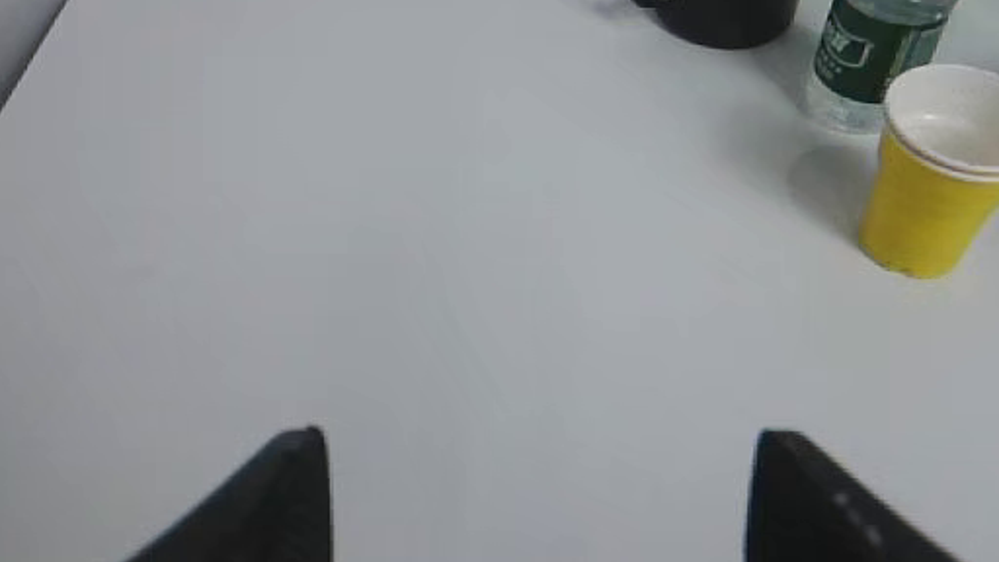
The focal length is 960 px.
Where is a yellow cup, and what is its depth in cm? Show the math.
Pixel: (968, 133)
Endpoints: (940, 276), (979, 71)
Size in pixels = √((979 − 940)² + (276 − 71)²) = 209 px
Real size ≈ 9.7 cm
Depth = focal length × real size ÷ size in pixels = 960 × 9.7 ÷ 209 = 44.6 cm
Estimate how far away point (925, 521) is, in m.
0.378
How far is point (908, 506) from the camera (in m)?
0.383
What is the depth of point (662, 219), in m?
0.489
